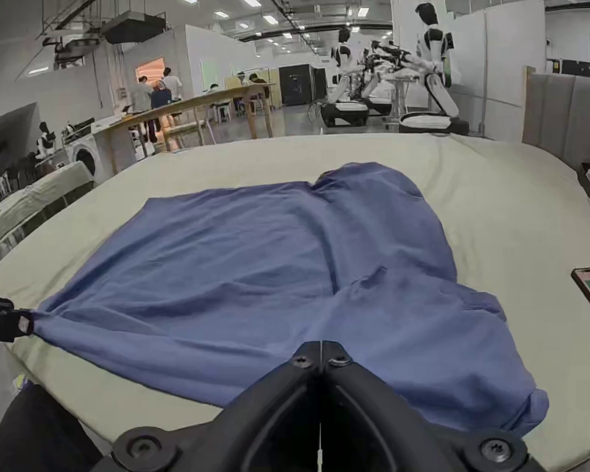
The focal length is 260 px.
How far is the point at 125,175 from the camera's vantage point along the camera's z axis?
40.72 inches

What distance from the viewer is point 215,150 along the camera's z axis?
1086mm

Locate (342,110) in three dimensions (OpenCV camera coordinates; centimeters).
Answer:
(65.3, -181.4, 337.4)

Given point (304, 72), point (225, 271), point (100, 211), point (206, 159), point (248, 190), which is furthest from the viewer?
point (304, 72)

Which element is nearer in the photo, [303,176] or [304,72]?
[303,176]

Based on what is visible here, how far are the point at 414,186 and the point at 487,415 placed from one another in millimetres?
372

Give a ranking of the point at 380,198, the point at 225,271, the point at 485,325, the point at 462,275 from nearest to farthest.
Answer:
the point at 485,325 → the point at 462,275 → the point at 225,271 → the point at 380,198

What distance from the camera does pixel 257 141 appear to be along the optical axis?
1.107 meters

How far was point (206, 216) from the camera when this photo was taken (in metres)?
0.473

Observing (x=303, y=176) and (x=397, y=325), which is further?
(x=303, y=176)

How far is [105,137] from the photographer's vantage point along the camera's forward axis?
6.748 ft

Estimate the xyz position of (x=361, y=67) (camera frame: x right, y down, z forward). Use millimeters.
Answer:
(887, -2406, 3050)

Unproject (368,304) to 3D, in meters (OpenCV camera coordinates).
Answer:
(0.073, 0.069, 0.242)

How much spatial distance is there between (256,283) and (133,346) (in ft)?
0.535

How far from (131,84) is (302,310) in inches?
346.96

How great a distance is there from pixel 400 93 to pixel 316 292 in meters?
4.204

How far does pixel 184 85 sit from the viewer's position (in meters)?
5.844

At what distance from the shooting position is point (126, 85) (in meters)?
5.856

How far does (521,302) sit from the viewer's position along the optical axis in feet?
0.686

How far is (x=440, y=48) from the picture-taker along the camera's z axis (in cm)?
163.4

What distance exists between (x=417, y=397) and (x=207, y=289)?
251mm

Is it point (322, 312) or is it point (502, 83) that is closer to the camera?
point (322, 312)

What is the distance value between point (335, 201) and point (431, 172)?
0.987 ft
